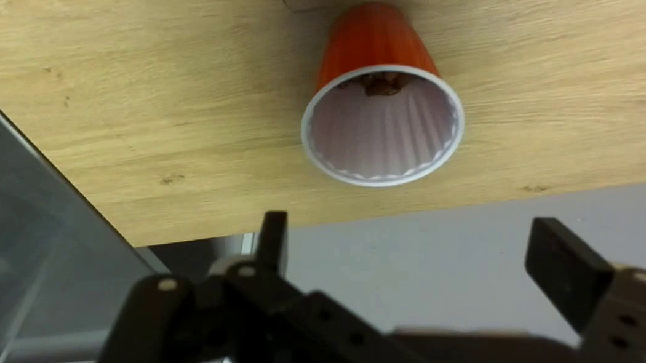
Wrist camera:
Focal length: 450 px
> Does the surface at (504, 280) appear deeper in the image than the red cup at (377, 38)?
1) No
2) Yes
2
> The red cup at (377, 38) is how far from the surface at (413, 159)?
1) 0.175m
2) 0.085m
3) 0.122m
2
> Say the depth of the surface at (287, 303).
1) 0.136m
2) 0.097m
2
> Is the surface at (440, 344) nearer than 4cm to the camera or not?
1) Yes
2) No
2
